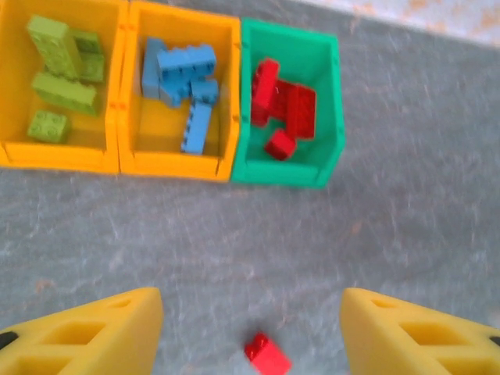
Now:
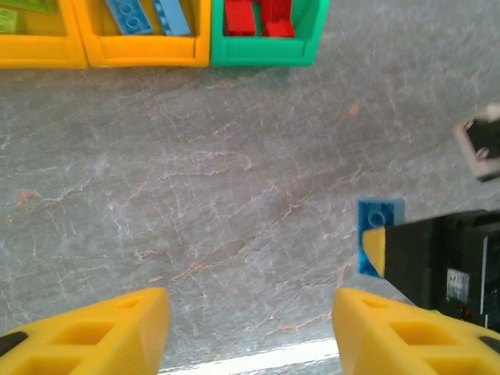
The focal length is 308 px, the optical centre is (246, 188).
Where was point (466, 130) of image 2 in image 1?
moved
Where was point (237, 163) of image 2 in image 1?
[240, 271]
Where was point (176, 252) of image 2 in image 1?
[171, 354]
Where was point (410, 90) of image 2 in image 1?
[413, 212]
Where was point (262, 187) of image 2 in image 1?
[261, 296]
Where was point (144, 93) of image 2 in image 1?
[165, 195]
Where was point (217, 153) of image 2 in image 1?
[223, 259]
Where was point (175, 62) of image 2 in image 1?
[198, 177]
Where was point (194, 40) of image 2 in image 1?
[218, 161]
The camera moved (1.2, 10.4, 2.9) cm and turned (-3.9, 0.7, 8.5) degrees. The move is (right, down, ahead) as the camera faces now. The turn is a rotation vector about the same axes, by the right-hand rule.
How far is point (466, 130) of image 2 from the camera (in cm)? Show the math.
Match in image 1: it moved, so can't triangulate
Estimated depth ≈ 17.7 cm
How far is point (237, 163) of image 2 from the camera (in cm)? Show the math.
Match in image 1: (240, 271)
Lens distortion: small
With the camera's turn undone = (240, 271) rotated by (3.9, -0.7, -8.5) degrees = (247, 249)
Shift in y = 249 - 163 = 86 px
Pixels from centre = 249 - 188 = 61 px
Depth = (focal length · move down - pixels from centre · move ahead) / shift = (308 · 10.4 - 61 · 2.9) / 86 = (3203.2 - 176.9) / 86 = 3026.3 / 86 = 35.2 cm
